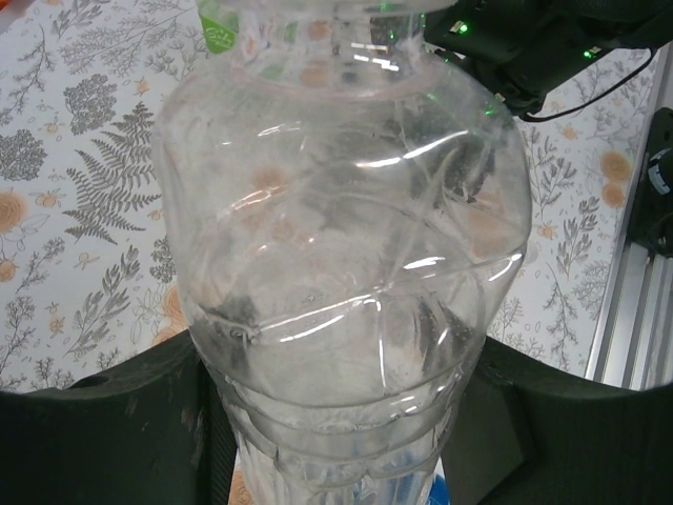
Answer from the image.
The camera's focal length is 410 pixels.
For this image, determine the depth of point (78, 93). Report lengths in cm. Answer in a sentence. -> Point (78, 93) sits 42.8 centimeters from the camera.
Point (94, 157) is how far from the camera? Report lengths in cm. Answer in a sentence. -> From the viewpoint of this photo, point (94, 157) is 40.9 centimeters away.
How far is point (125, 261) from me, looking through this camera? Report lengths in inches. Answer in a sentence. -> From the viewpoint of this photo, point (125, 261) is 15.1 inches away.
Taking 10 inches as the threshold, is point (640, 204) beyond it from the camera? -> yep
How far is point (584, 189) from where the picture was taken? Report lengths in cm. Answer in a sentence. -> The camera is separated from point (584, 189) by 47.3 centimeters.
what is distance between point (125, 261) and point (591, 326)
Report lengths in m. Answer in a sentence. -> The distance of point (125, 261) from point (591, 326) is about 0.468 meters.
